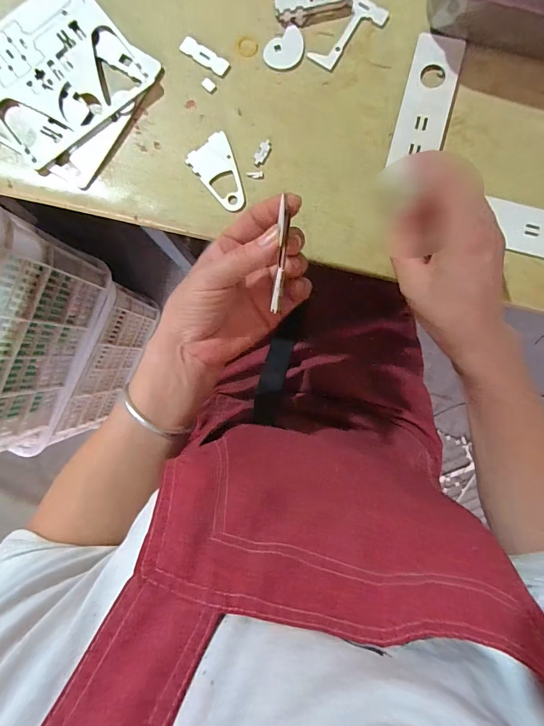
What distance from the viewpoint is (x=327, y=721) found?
14.4cm

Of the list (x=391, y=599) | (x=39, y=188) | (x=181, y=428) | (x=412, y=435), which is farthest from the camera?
(x=412, y=435)

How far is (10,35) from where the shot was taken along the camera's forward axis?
0.363 m

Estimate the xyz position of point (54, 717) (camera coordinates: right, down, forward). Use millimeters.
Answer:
(-85, 138, 146)

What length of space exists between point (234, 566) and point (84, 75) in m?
0.447

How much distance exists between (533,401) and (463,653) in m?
0.190

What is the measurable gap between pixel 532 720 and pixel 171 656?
160mm

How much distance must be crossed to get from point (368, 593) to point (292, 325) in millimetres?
368

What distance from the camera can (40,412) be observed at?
0.750 m

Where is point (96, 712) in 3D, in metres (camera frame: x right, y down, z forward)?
(-0.068, 0.136, 0.147)

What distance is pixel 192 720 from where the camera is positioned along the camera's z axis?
0.479 ft

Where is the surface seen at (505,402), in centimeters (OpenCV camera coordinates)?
(18.0, 3.0, 29.0)

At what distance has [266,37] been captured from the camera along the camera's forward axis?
0.365 metres

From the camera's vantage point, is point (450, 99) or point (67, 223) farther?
point (67, 223)

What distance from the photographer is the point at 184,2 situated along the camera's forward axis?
1.207 ft

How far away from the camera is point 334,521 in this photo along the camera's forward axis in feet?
0.793

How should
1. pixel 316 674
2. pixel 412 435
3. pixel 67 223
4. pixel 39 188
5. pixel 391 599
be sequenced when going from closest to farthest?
pixel 316 674 → pixel 391 599 → pixel 39 188 → pixel 412 435 → pixel 67 223

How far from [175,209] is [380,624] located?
35.8 cm

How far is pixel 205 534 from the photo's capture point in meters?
0.217

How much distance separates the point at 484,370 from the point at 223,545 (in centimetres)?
22.2

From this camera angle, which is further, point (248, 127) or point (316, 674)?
point (248, 127)

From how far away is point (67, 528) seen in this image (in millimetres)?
290

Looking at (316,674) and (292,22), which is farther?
(292,22)
